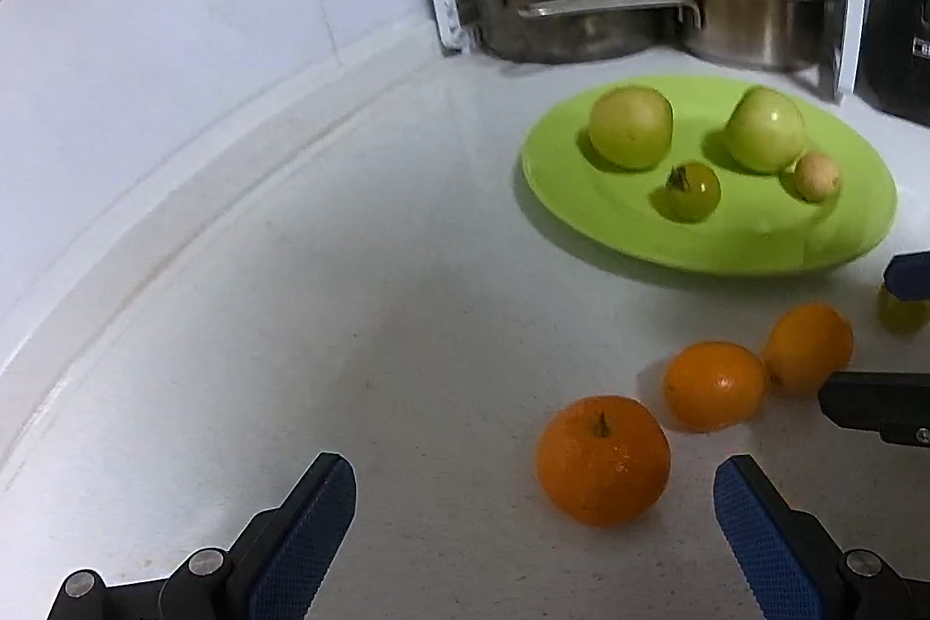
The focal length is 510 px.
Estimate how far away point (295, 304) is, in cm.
24.4
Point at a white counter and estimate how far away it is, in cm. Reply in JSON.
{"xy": [213, 176], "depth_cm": 31.2}
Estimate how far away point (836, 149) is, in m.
0.26
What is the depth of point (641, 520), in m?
0.15
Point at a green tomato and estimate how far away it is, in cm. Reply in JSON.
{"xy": [689, 193], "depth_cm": 22.5}
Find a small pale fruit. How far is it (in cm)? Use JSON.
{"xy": [817, 176], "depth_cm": 22.7}
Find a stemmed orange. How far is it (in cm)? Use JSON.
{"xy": [602, 460], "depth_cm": 13.4}
